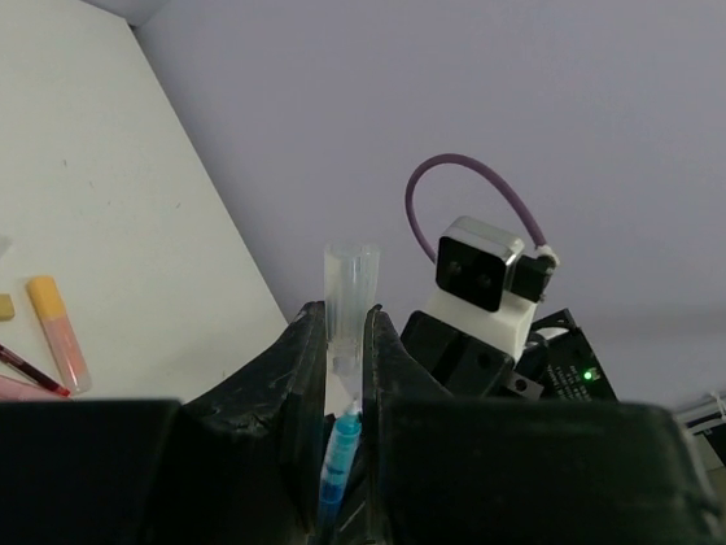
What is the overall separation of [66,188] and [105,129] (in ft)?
0.49

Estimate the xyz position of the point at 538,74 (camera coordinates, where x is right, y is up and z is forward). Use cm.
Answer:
(25.6, 28.9, 73.1)

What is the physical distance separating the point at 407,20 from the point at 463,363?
676 millimetres

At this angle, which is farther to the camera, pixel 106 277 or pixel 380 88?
pixel 380 88

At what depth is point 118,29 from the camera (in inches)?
32.70

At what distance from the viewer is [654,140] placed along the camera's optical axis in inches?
27.47

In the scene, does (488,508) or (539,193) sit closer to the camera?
(488,508)

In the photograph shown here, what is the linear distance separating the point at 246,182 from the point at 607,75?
1.939 ft

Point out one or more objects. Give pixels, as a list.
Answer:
- clear cap (349, 277)

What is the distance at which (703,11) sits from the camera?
2.149ft

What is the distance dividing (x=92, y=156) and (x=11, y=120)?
0.10 metres

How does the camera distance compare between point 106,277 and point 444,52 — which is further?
point 444,52

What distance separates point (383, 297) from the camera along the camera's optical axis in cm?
85.9

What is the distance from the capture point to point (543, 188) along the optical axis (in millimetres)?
753

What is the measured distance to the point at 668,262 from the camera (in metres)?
0.72

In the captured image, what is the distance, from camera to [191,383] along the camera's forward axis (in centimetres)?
61.4

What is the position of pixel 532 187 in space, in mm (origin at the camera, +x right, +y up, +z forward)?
(253, 128, 757)

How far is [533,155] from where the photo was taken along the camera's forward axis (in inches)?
29.53
